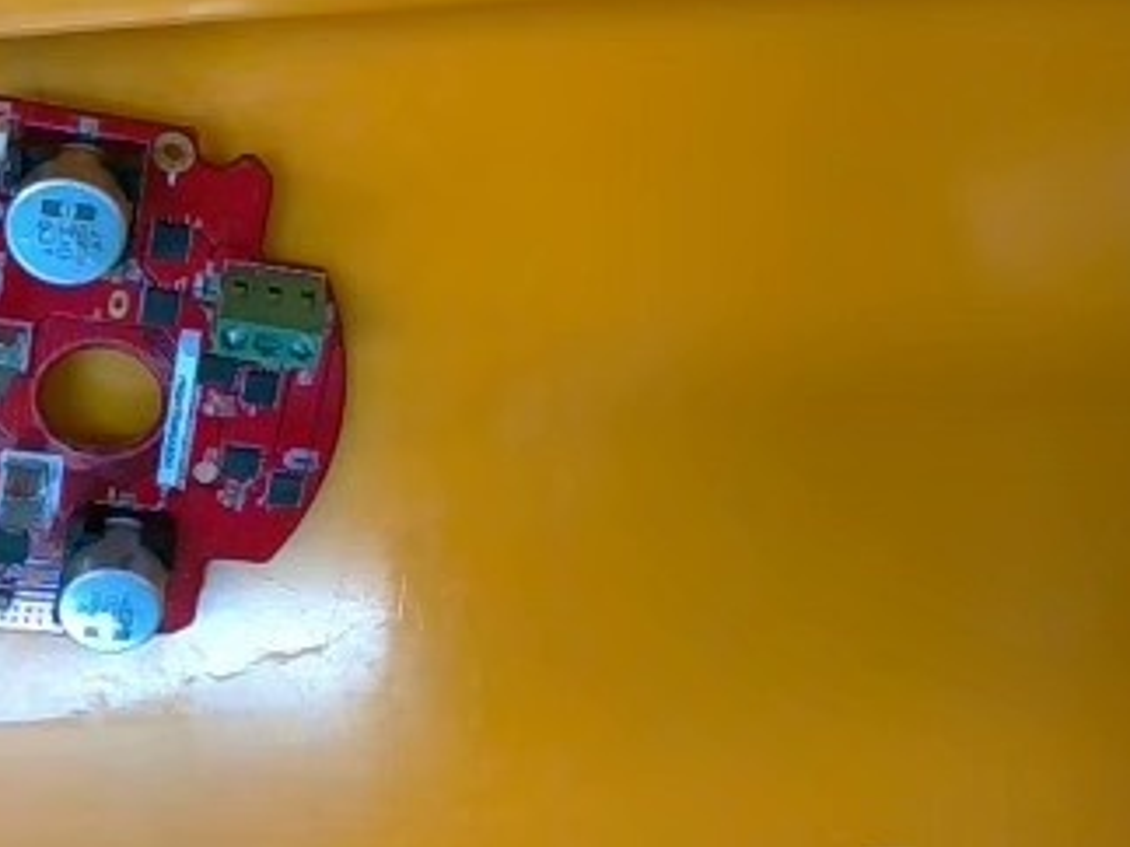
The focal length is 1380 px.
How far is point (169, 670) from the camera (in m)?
0.242
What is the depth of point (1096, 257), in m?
0.211
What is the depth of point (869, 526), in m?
0.230
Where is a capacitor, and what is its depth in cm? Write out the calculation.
Position in the image: (68, 218)
Endpoints: (16, 257), (121, 187)
Size in the image = sqrt((121 - 16)**2 + (257 - 187)**2) = 126 px
True size ~ 1.7 cm
Distance = focal length * true size / size in the image = 1380 * 1.7 / 126 = 18.6 cm
